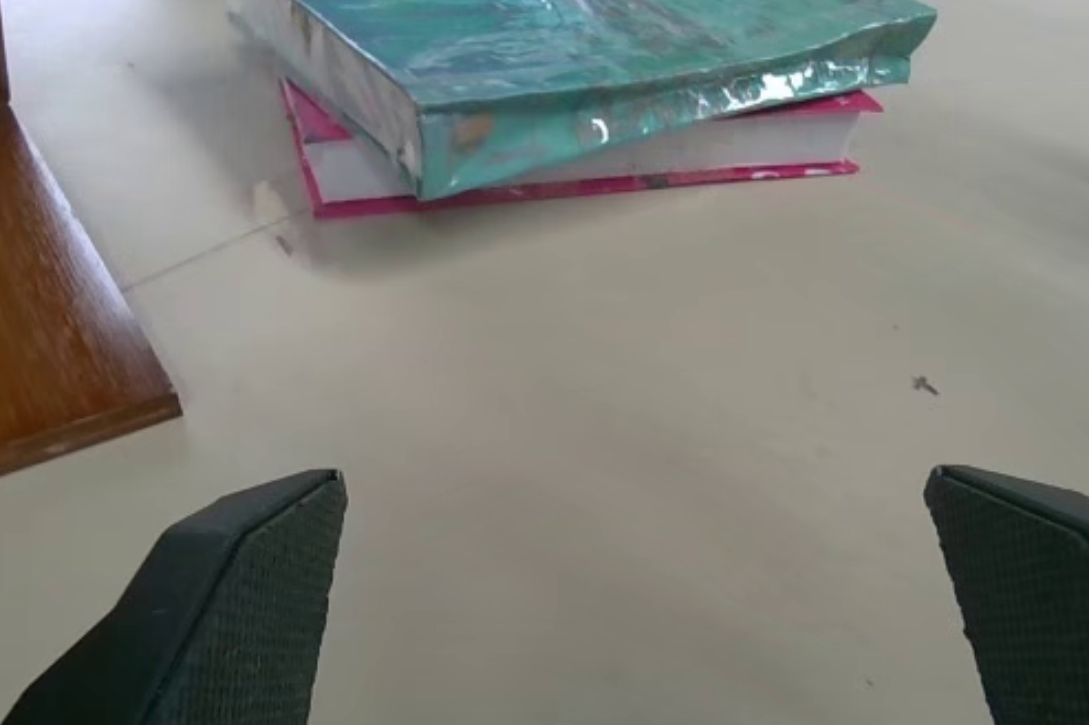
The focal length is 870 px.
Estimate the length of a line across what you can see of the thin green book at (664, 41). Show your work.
True size ~ 24.0 cm
Edge pixels: (286, 67), (931, 23)
Apparent size = sqrt((931 - 286)**2 + (67 - 23)**2) = 646 px
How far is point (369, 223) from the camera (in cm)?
29.0
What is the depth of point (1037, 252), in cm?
32.1
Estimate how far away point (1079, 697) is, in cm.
7.3
